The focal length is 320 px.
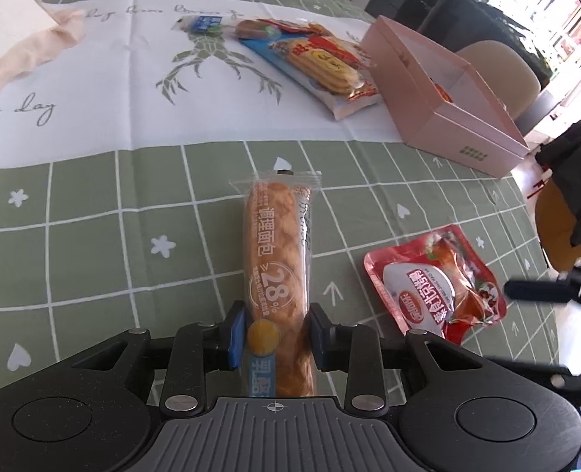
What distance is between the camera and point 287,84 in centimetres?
28.1

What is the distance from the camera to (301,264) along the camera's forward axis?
143 millimetres

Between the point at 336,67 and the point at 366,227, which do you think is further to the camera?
the point at 336,67

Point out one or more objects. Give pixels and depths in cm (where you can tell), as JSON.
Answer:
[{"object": "clear wrapper", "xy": [277, 244]}, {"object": "open pink box", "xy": [454, 96], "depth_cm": 44.1}, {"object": "red sauce pouch", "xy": [434, 281], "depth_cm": 20.1}, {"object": "green checked tablecloth", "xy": [61, 231], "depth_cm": 14.6}]

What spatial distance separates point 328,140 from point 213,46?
15.7 centimetres

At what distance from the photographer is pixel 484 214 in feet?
1.02

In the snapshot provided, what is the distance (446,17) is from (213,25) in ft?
7.80

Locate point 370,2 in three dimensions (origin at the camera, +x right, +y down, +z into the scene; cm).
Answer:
(62.3, -172.3, 182.0)

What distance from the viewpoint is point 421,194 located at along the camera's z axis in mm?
276

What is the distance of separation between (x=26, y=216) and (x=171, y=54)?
19.8 cm

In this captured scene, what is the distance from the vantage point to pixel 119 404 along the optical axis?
0.06m

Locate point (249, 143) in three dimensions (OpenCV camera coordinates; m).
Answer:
(-0.030, -0.069, 0.227)

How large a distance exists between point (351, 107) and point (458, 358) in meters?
0.26

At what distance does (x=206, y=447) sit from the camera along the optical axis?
4.8 cm

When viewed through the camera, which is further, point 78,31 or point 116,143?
point 78,31

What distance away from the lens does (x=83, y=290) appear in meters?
0.14

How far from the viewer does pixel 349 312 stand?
0.19 meters

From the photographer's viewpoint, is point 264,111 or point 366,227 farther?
point 264,111
